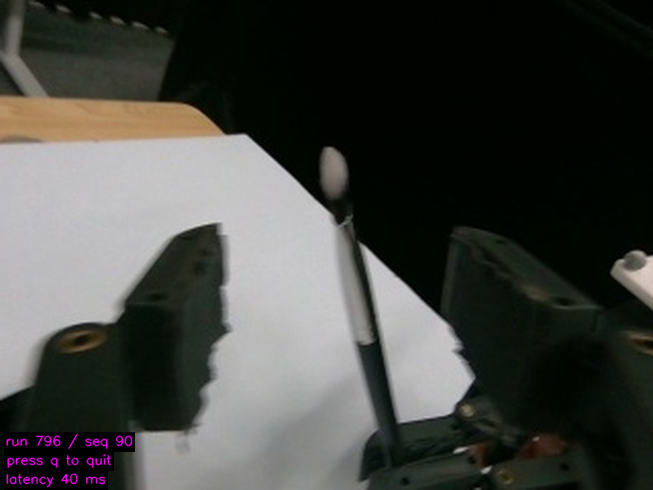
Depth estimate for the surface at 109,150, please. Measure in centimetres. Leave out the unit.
38.5
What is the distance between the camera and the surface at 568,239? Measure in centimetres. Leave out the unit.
93.7
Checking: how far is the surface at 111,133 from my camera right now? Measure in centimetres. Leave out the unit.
43.8
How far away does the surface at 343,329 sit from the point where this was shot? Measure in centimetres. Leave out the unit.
37.1
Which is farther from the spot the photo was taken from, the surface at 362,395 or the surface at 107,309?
surface at 362,395
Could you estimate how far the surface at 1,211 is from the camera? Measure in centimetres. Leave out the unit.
27.9
